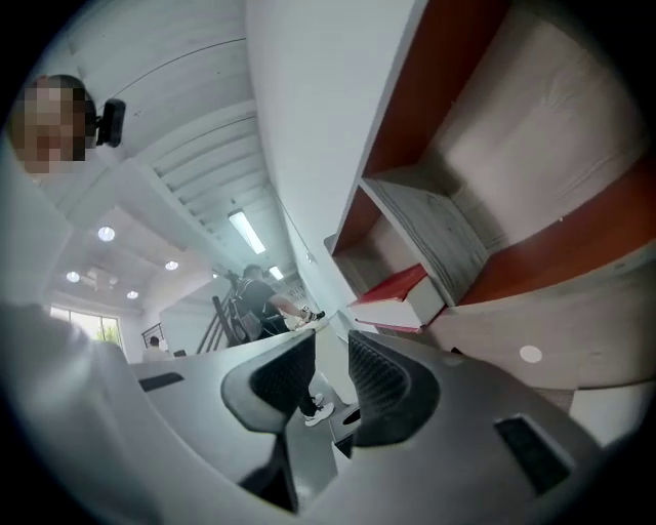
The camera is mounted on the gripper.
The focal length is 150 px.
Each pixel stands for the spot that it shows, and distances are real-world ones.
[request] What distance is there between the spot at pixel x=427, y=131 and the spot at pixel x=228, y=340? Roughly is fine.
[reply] about 197 inches
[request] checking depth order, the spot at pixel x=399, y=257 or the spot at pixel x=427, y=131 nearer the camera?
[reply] the spot at pixel x=427, y=131
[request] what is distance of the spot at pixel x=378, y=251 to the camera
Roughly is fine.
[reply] about 19 inches
